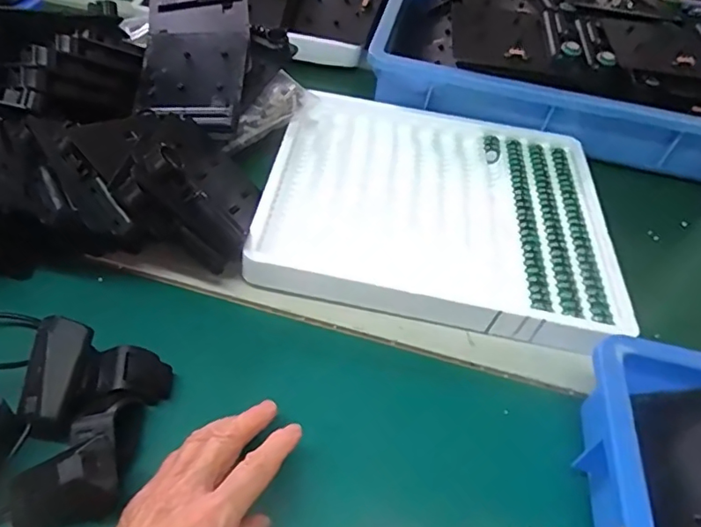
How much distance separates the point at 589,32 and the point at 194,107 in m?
0.47

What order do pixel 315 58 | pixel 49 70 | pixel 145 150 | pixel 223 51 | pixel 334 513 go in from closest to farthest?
pixel 334 513
pixel 145 150
pixel 49 70
pixel 223 51
pixel 315 58

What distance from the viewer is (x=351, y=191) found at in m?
0.56

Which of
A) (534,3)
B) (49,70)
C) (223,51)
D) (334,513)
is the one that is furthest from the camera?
(534,3)

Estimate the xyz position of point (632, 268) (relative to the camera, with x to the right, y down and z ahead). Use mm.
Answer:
(335, 5, 685)

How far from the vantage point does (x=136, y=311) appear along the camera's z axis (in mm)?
424

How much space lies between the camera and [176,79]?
555 millimetres

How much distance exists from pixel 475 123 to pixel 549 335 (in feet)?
0.97

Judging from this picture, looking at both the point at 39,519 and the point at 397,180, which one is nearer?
the point at 39,519

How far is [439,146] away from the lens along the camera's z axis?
618mm

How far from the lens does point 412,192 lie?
56.8 cm

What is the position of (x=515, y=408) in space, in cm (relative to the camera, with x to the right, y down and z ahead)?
(12.2, 10.8, 42.0)

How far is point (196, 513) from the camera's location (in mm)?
281

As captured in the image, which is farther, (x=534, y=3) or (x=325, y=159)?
(x=534, y=3)

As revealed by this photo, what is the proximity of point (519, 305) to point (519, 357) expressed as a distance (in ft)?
0.14

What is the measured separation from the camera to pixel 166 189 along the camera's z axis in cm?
39.2

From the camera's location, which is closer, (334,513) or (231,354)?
(334,513)

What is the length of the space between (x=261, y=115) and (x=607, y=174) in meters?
0.42

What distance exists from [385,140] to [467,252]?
17.5 centimetres

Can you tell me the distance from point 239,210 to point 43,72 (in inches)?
8.16

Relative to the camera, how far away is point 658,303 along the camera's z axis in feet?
2.23

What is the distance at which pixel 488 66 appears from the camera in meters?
0.61

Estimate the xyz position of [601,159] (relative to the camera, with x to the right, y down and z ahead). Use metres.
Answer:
(0.290, -0.122, 0.660)
